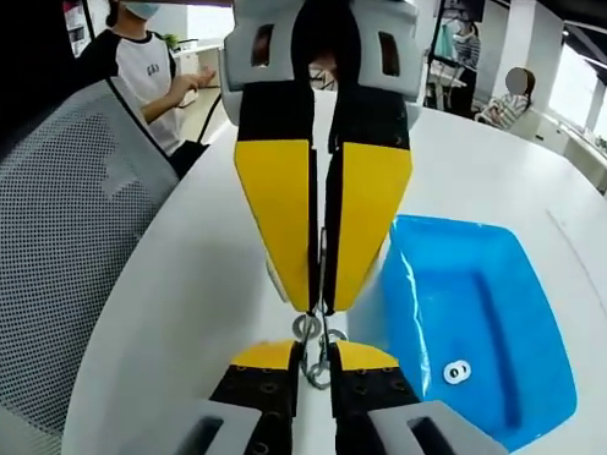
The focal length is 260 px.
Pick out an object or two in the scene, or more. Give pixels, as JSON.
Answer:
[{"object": "tweezers", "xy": [318, 313]}, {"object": "mesh chair", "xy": [36, 281]}]

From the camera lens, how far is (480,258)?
19.2 centimetres

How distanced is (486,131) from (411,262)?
64.4cm

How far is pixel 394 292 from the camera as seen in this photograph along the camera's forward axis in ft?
0.529

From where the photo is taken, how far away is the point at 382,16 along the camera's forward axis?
0.076 meters

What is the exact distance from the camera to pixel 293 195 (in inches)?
2.63

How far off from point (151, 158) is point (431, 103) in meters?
2.410

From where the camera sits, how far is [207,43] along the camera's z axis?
3.367 m

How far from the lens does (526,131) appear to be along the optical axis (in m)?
2.547

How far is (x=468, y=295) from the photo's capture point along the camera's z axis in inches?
7.27

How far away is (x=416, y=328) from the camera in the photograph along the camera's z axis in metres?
0.118

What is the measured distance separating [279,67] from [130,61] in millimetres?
703

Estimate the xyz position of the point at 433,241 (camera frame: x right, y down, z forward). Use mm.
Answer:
(102, 11, 185)

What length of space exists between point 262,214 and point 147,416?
0.515ft

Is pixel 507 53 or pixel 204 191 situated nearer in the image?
pixel 204 191

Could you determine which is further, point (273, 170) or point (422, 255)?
point (422, 255)

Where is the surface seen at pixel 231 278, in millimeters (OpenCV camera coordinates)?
(-56, 40, 195)
